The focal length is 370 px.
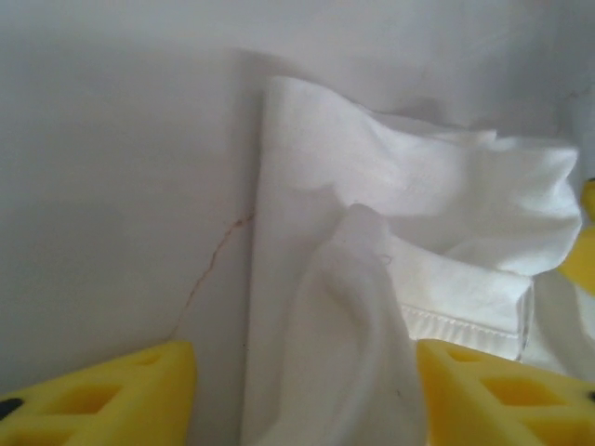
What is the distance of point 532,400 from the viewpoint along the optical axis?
0.070 m

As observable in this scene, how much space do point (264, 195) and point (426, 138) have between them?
0.074 m

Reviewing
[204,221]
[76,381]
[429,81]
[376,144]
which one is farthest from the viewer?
[429,81]

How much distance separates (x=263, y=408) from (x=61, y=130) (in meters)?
0.084

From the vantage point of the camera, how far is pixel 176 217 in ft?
0.300

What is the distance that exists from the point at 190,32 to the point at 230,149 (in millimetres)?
32

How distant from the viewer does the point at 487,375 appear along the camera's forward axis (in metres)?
0.071

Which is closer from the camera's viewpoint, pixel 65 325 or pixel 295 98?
pixel 65 325

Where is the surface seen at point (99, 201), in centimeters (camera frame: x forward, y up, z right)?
(8.3, 0.5, -4.5)

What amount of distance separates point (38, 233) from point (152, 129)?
0.113 feet

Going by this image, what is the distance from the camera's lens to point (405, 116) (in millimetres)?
141

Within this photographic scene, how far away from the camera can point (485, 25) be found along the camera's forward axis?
178 millimetres

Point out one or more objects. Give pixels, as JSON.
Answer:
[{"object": "white cloth", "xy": [358, 307]}]

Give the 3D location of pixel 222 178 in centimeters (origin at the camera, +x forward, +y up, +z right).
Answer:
(9.9, 1.2, -2.0)

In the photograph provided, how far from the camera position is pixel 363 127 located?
0.122 metres

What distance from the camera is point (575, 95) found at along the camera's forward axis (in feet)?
0.774

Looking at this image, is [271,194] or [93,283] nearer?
[93,283]

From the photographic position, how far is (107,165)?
0.084 metres
